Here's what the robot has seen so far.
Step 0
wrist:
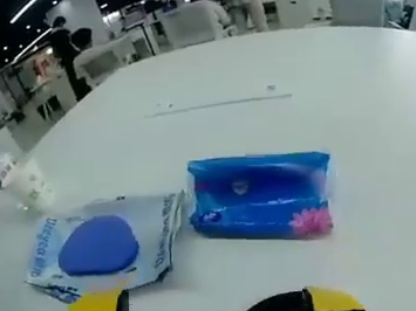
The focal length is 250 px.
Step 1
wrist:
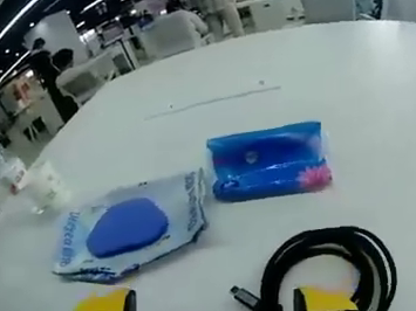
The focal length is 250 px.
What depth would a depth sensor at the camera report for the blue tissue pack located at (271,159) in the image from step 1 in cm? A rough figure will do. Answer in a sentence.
The blue tissue pack located at (271,159) in the image from step 1 is at a depth of 26 cm.
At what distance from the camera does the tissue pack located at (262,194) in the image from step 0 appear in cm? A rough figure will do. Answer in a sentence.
The distance from the camera to the tissue pack located at (262,194) in the image from step 0 is 21 cm.
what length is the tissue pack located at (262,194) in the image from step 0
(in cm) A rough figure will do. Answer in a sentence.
The longest side of the tissue pack located at (262,194) in the image from step 0 is approximately 12 cm.
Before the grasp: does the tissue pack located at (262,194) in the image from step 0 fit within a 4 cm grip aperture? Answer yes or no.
No.
